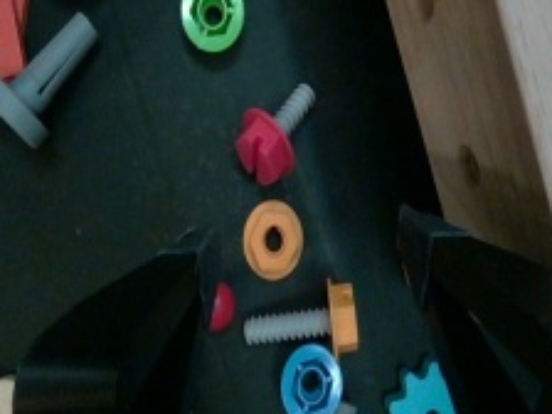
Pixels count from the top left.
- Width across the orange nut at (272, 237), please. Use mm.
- The orange nut at (272, 237): about 32 millimeters.
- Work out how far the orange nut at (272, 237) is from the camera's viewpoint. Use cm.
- The camera is 22.6 centimeters from the orange nut at (272, 237).
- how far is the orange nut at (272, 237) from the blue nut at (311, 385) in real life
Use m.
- About 0.066 meters.
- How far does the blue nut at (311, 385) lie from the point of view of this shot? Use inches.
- I'd estimate 8.6 inches.
